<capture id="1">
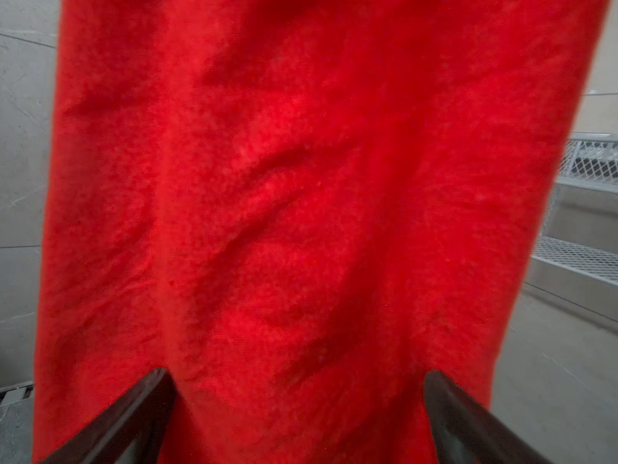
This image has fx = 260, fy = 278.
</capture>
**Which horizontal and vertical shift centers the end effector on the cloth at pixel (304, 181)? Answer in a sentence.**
Move the gripper 0.3 cm to the right and 6.7 cm up.

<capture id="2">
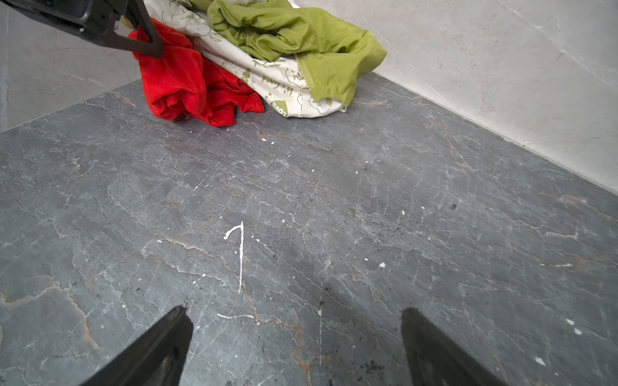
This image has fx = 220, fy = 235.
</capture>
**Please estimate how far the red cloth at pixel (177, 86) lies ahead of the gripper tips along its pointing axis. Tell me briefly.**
Roughly 21.0 cm.

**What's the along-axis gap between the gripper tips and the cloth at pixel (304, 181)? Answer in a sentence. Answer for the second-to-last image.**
I'd say 0.9 cm.

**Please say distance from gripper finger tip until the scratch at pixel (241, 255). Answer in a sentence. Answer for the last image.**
That's about 13.9 cm.

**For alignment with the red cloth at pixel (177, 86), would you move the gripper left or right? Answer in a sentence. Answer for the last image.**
It's left for the red cloth at pixel (177, 86).

